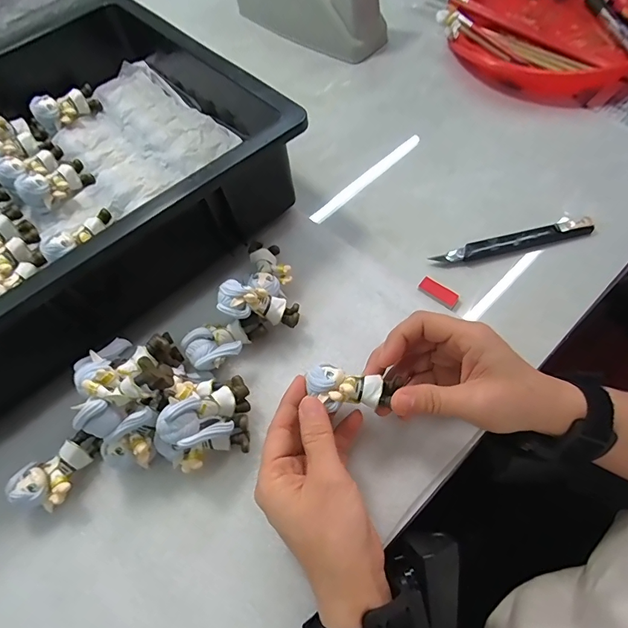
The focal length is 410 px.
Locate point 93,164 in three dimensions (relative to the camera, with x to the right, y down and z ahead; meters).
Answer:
(-0.214, -0.144, 0.435)

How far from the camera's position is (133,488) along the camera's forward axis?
295 millimetres

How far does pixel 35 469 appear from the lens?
0.946 ft

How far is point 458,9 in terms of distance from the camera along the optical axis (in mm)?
522

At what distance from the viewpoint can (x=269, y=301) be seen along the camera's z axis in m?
0.327

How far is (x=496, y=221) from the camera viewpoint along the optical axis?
37.6 centimetres

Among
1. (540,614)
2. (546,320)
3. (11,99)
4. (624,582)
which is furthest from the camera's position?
(11,99)

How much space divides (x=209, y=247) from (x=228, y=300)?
13.0cm

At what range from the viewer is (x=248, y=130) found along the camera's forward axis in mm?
421

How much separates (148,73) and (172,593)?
0.511m

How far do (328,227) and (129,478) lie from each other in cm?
26.4

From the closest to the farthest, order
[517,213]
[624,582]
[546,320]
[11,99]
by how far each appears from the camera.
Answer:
1. [624,582]
2. [546,320]
3. [517,213]
4. [11,99]

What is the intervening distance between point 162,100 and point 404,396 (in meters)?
0.409

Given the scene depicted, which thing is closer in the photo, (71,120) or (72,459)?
(72,459)

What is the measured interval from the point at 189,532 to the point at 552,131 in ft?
1.647

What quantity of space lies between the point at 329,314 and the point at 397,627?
0.221 meters

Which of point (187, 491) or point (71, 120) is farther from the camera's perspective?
point (71, 120)

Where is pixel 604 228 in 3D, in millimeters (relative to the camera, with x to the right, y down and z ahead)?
(264, -76, 359)

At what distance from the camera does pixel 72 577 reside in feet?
0.901

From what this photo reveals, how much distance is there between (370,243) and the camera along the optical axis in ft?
1.256

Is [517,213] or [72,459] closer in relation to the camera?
[72,459]

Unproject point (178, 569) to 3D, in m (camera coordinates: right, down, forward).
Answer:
(-0.088, 0.168, 0.267)

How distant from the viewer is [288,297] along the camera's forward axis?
36.0 centimetres
